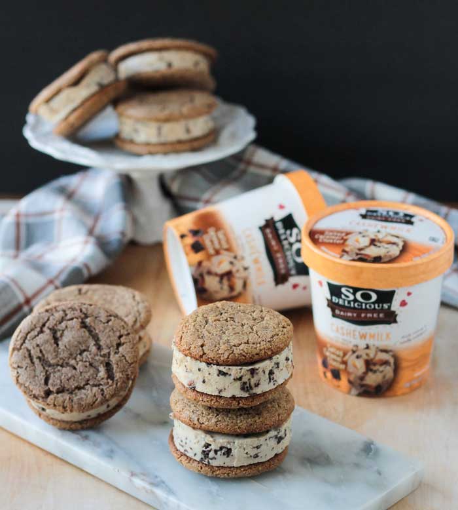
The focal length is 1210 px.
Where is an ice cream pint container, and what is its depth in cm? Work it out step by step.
Location: (375, 294)
Edges: (373, 394), (379, 202)
Span in the image = sqrt((379 - 373)**2 + (394 - 202)**2) = 192 px
Physical span ~ 12.5 cm
Distance = focal length * physical span / span in the image = 1210 * 12.5 / 192 = 78.8 cm
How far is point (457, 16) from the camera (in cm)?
101.2
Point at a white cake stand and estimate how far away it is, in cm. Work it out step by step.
Location: (142, 166)
Edges: (34, 148), (254, 138)
Span in the image = sqrt((254 - 34)**2 + (148 - 138)**2) = 220 px
Physical span ~ 18.3 cm
Distance = focal length * physical span / span in the image = 1210 * 18.3 / 220 = 100.7 cm
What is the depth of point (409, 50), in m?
1.03
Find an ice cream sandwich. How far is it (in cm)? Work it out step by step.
Location: (166, 63)
Edges: (108, 59), (211, 65)
Span in the image = sqrt((211 - 108)**2 + (65 - 59)**2) = 103 px
Physical span ~ 8.2 cm
Distance = focal length * physical span / span in the image = 1210 * 8.2 / 103 = 96.3 cm
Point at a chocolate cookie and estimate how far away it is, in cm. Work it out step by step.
Location: (74, 364)
Edges: (13, 335), (131, 391)
Span in the image = sqrt((131 - 13)**2 + (391 - 335)**2) = 131 px
Physical span ~ 8.2 cm
Distance = focal length * physical span / span in the image = 1210 * 8.2 / 131 = 75.7 cm
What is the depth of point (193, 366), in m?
0.70
